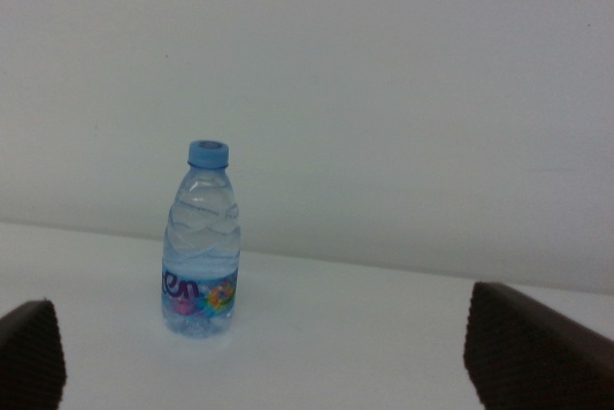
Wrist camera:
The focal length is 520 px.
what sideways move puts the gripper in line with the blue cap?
Around 34 mm left.
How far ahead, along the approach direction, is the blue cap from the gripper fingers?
Approximately 283 mm.
